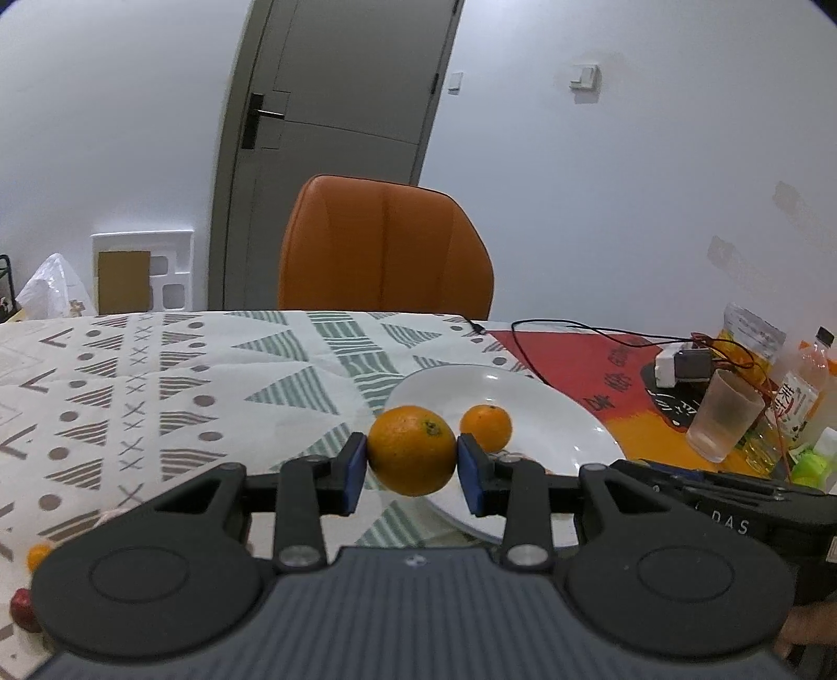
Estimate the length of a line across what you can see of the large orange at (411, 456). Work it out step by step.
True span ≈ 3.3 cm
Opposite edges: (411, 406), (411, 496)
Span in the image = 496 - 406 = 90 px
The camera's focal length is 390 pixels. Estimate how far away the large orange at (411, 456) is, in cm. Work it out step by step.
Distance = focal length · true span / span in the image = 390 · 3.3 / 90 = 14.3 cm
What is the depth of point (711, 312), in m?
0.64
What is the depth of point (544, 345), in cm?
57.5
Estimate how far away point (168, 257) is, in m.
1.32
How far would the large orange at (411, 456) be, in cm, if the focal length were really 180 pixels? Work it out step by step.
Distance = focal length · true span / span in the image = 180 · 3.3 / 90 = 6.6 cm
